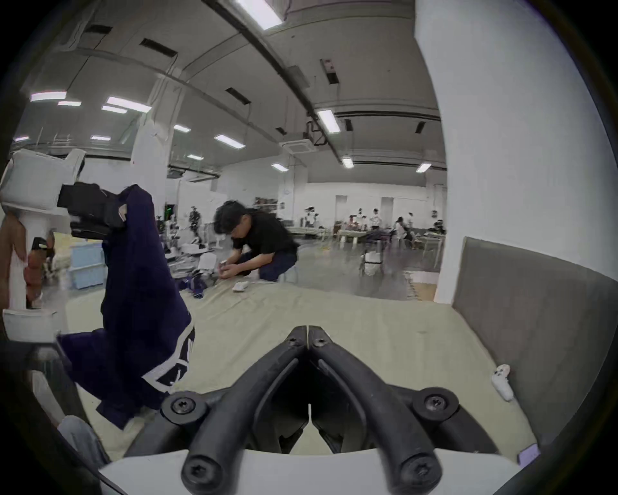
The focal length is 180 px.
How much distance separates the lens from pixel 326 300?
90.9cm

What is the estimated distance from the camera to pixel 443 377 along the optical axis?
0.344 metres

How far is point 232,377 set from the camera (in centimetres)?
37.9

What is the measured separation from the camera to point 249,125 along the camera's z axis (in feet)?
17.733

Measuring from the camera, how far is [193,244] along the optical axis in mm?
3692

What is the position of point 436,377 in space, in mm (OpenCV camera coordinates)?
(363, 368, 350)

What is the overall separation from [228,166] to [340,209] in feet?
22.049

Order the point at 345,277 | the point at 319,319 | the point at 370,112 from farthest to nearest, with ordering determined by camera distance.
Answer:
the point at 370,112
the point at 345,277
the point at 319,319

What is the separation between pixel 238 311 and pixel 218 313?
0.300ft

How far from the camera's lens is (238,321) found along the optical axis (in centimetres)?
66.3

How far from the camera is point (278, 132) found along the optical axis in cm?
752.7

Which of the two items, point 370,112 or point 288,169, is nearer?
point 370,112

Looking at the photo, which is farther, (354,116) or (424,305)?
(354,116)

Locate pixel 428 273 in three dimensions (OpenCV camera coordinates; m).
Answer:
(2.298, 0.493, 3.029)

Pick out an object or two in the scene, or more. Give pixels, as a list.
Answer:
- hanging shirt (140,292)
- grey padded panel (536,318)

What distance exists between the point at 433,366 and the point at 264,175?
31.750 feet

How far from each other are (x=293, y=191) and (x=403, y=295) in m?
7.472

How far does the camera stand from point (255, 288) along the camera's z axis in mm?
1016
